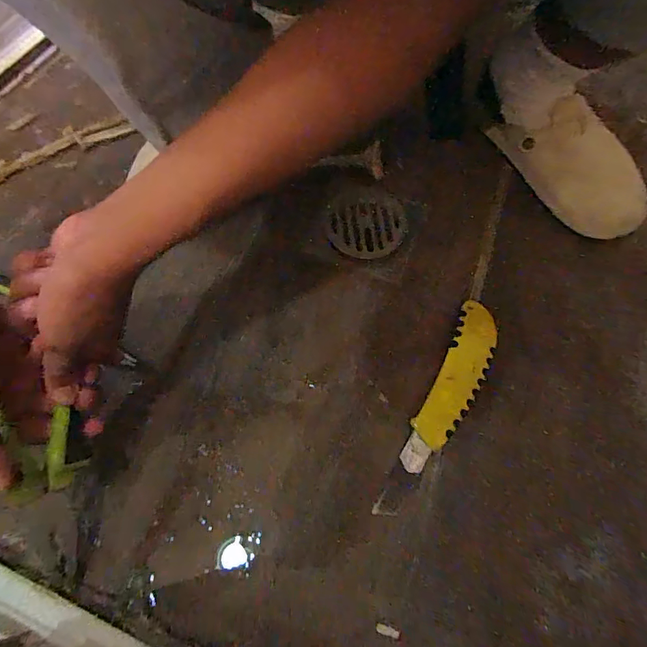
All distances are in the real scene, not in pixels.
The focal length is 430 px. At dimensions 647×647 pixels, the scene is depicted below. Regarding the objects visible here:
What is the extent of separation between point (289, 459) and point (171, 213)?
21.3 centimetres

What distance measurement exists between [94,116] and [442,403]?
55.6 cm

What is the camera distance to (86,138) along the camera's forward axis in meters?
0.489

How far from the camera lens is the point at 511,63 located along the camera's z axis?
1.381 feet

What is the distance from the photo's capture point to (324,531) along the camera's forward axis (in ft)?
1.076

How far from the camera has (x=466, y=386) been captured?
345 millimetres

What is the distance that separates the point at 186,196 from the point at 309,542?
0.256 meters

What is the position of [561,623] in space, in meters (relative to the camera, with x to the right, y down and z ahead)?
(0.135, 0.169, 0.253)

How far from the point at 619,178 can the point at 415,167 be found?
0.650ft

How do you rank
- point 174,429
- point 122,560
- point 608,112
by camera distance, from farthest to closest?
1. point 608,112
2. point 174,429
3. point 122,560

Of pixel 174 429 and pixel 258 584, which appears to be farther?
pixel 174 429

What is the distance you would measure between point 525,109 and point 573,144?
0.198 feet

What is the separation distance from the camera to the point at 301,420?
368 millimetres

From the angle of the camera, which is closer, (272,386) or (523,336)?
(272,386)

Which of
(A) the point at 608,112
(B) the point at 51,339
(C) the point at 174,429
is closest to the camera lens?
(B) the point at 51,339

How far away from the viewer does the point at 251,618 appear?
302mm

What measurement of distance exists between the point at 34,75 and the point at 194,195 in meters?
0.494

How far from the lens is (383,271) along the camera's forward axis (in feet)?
1.386

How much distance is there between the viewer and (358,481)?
34.0 cm

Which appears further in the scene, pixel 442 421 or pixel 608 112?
pixel 608 112

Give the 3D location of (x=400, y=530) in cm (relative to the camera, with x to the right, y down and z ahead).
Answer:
(5.5, 14.7, 31.7)

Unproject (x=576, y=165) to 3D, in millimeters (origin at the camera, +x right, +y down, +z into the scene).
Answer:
(254, -159, 415)

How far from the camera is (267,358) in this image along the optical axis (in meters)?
0.387
